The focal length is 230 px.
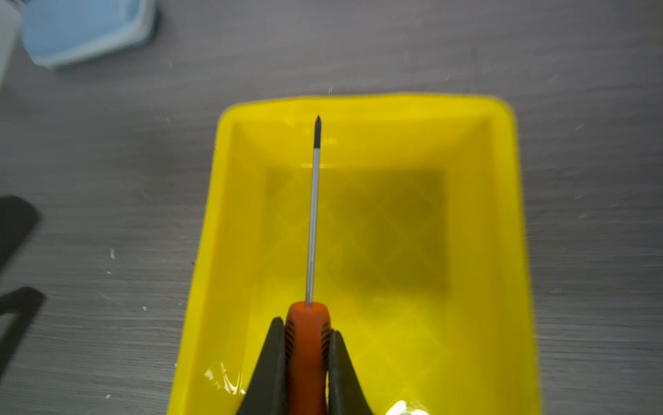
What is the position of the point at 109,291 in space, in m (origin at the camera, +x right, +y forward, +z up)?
(-0.212, 0.229, -0.079)

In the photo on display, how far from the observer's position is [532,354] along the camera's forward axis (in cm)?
10.6

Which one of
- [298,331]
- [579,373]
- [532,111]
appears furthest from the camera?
[532,111]

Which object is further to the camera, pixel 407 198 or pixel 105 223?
pixel 105 223

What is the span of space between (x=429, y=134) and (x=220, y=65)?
244 millimetres

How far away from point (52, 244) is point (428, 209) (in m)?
0.389

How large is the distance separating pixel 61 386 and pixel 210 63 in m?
0.338

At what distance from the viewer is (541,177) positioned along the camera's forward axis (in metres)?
0.184

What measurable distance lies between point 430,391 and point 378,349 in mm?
42

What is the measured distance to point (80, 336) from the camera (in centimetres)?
22.4

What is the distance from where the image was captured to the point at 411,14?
0.237 m

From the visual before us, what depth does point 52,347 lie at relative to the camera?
0.227 metres

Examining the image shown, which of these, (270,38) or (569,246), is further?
(270,38)

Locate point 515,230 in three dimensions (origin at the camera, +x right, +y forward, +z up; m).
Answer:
(0.095, 0.115, -0.011)

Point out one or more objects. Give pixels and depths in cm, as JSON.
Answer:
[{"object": "bin", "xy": [502, 251], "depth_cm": 11.5}]

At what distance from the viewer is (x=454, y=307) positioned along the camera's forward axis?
0.170 meters

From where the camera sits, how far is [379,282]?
0.184m

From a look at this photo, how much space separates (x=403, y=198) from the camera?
0.636 feet
